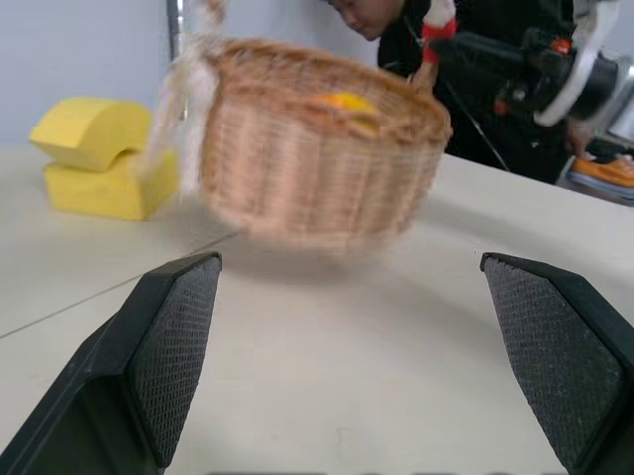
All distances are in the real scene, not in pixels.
the spot at column 531, row 297 ↔ the spot at column 592, row 396 distance: 2 centimetres.
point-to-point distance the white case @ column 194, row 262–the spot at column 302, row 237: White case not found.
the spot at column 591, row 88 range from camera: 26 centimetres.
pixel of the wicker basket: column 317, row 148
